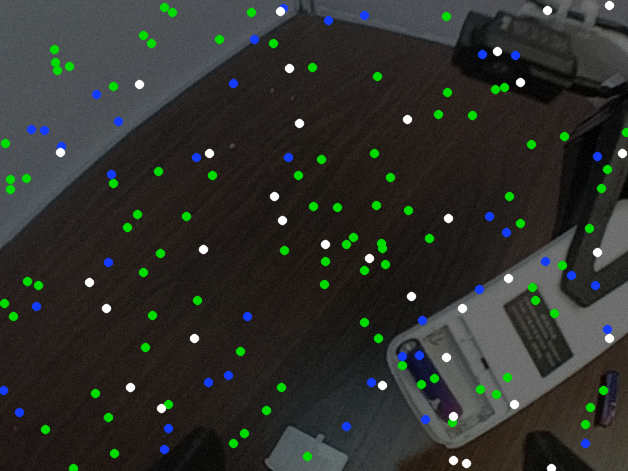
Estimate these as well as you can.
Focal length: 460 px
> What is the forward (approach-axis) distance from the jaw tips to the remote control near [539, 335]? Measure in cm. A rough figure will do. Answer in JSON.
{"result_cm": 8}
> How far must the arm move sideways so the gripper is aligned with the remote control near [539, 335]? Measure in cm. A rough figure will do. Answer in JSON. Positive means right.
{"right_cm": 7}
